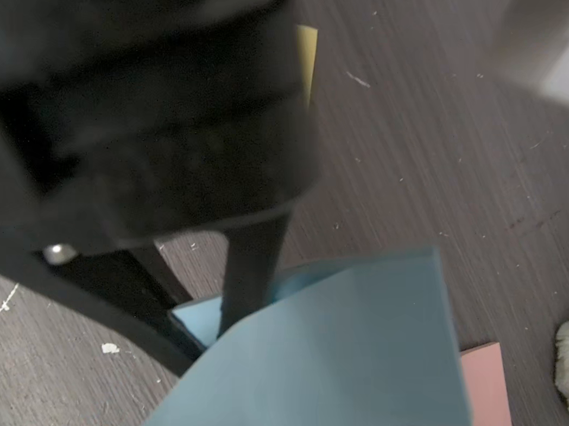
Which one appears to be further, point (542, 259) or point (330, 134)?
point (542, 259)

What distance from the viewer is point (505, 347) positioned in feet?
1.12

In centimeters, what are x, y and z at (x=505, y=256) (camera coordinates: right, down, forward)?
(19.1, 3.9, 35.3)

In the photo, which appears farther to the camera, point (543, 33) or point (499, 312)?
point (499, 312)

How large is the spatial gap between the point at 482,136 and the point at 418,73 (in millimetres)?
80

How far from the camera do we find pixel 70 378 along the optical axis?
0.682ft

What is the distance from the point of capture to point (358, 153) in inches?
12.16

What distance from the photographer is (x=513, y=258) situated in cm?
35.6

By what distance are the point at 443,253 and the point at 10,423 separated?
13.41 inches

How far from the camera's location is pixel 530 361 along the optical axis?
13.77 inches

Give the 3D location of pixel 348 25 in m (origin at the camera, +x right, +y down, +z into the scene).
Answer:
(0.048, -0.138, 0.320)

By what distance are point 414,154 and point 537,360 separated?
208 mm

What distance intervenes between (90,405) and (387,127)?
296 mm

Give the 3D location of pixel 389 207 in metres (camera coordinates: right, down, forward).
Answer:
(0.082, -0.002, 0.313)

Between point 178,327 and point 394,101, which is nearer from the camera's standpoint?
point 178,327

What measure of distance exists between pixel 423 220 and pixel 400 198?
0.03m

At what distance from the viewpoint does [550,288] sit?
0.37m

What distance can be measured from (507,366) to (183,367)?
34.1 centimetres

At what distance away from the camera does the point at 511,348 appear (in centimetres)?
34.4

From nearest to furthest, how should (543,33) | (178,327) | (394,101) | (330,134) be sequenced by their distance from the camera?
(543,33)
(178,327)
(330,134)
(394,101)

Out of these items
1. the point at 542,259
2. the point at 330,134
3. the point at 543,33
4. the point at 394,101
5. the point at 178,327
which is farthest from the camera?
the point at 542,259

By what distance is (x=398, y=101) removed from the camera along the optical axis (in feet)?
1.08

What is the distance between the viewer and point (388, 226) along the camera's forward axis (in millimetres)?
311
